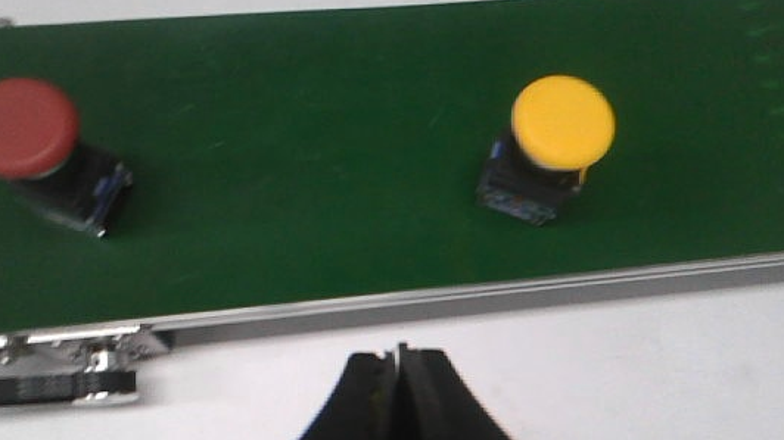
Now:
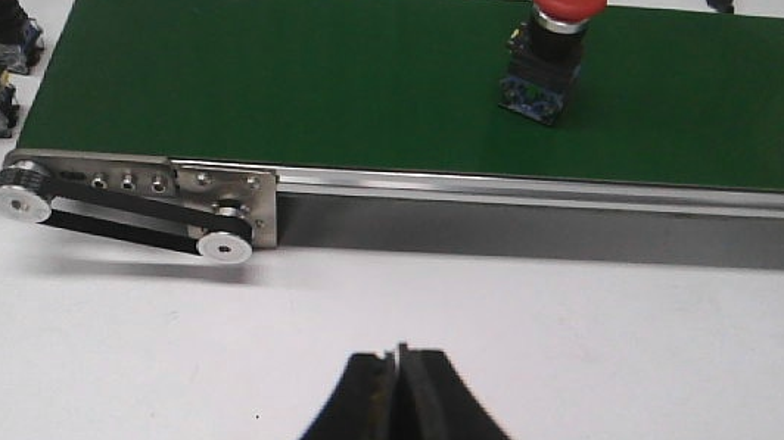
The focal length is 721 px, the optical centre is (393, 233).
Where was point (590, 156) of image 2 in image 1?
[515, 243]
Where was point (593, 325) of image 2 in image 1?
[527, 393]
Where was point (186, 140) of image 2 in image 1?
[28, 301]
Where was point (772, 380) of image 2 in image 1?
[712, 429]
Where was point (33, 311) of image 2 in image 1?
out of view
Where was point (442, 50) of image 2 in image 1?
[332, 101]
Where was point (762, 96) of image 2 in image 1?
[718, 115]
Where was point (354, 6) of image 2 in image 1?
[214, 42]
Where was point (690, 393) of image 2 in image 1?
out of view
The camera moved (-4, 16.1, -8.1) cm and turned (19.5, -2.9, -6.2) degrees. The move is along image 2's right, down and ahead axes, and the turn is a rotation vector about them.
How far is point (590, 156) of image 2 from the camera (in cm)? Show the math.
In image 1: (515, 243)
Lens distortion: small
Without the rotation = (515, 243) rotated by (-19.5, 2.9, 6.2) degrees = (547, 518)
Parallax in y = 518 - 156 = 362 px
Pixels from centre = 518 - 233 = 285 px
Depth = (focal length · move down - pixels from centre · move ahead) / parallax = (721 · 16.1 - 285 · (-8.1)) / 362 = (11608.1 - (-2308.5)) / 362 = 13916.6 / 362 = 38.4 cm
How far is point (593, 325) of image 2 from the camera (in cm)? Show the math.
In image 1: (527, 393)
Lens distortion: small
Without the rotation = (527, 393) rotated by (-19.5, 2.9, 6.2) degrees = (554, 706)
Parallax in y = 706 - 325 = 381 px
Pixels from centre = 706 - 233 = 473 px
Depth = (focal length · move down - pixels from centre · move ahead) / parallax = (721 · 16.1 - 473 · (-8.1)) / 381 = (11608.1 - (-3831.3)) / 381 = 15439.4 / 381 = 40.5 cm
